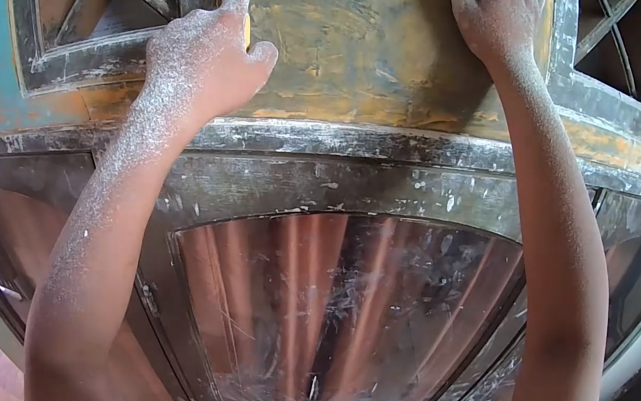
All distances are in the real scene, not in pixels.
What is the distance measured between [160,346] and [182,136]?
58.1 centimetres

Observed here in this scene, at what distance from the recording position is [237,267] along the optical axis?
774mm

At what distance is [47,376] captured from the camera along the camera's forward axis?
0.15 meters

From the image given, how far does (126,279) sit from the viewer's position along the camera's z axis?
21.9cm

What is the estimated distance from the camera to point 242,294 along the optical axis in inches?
32.56

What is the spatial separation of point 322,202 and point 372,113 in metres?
0.13

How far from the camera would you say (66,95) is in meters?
0.30

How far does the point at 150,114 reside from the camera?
0.20 meters

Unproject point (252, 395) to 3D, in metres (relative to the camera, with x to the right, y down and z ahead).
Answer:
(-0.154, 0.504, 0.714)

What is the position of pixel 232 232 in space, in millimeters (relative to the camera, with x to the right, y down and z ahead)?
(-200, 72, 713)

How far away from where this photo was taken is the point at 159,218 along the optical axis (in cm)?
41.2

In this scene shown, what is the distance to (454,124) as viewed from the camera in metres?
0.32

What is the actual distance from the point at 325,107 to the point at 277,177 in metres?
0.10

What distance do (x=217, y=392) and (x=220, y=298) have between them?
0.26 meters

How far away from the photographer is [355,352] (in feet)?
2.83

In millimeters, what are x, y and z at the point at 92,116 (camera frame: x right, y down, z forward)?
(-275, -107, 315)
